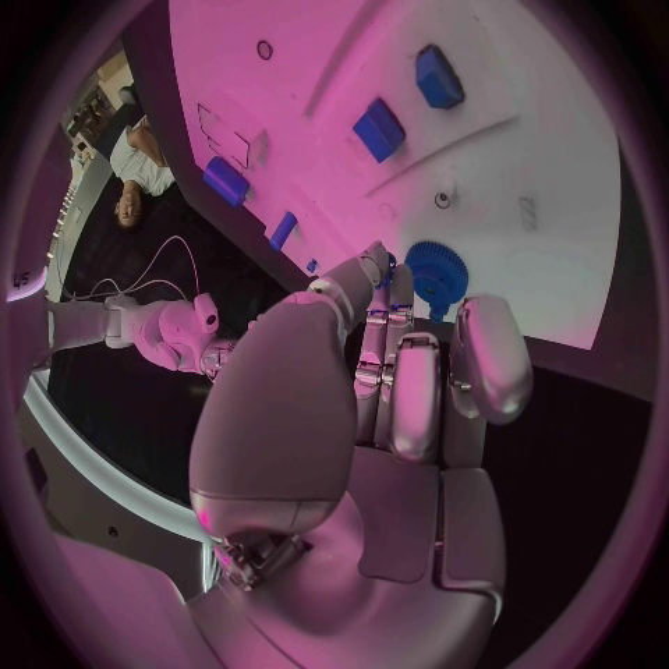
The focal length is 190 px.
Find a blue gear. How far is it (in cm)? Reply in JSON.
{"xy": [439, 275], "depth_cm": 13.0}
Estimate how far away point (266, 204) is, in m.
0.229
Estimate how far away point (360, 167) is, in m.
0.108
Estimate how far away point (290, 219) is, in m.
0.193
